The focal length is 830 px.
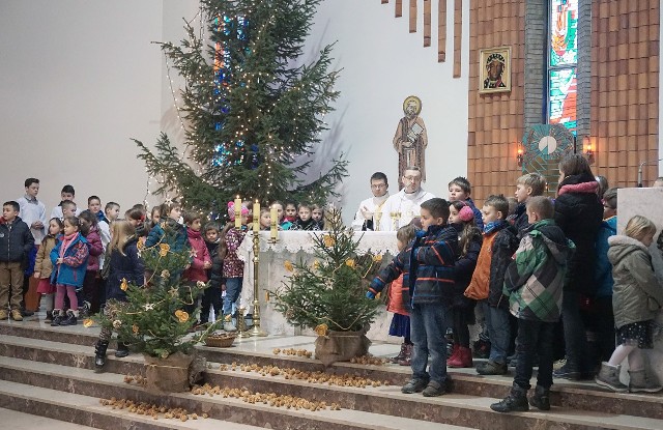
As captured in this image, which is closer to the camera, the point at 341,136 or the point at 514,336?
the point at 514,336

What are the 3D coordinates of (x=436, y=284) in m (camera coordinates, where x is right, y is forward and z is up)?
(0.75, 5.86, -0.49)

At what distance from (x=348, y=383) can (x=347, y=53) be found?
7.73m

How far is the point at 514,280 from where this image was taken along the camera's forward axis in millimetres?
5387

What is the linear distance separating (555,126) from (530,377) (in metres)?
6.34

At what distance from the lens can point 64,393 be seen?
756 centimetres

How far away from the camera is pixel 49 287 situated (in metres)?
9.69

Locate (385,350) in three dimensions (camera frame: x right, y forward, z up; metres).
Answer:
(0.49, 7.44, -1.22)

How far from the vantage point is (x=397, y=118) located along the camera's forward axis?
12562mm

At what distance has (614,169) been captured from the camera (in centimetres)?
1069

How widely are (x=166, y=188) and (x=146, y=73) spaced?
212cm

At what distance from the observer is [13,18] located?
45.1 feet

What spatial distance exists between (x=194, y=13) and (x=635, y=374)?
395 inches

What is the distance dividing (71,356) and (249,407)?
102 inches

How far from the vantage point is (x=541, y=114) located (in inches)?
456

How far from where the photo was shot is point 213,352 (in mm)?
7508

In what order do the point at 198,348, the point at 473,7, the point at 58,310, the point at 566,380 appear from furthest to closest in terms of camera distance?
the point at 473,7, the point at 58,310, the point at 198,348, the point at 566,380

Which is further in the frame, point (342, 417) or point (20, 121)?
point (20, 121)

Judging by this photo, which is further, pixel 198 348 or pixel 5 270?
pixel 5 270

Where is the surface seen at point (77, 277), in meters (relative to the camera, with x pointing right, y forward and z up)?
(-2.83, 9.19, -0.69)

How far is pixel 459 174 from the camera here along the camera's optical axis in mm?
11914

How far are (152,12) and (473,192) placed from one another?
20.0 feet

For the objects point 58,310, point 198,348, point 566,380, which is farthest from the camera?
point 58,310
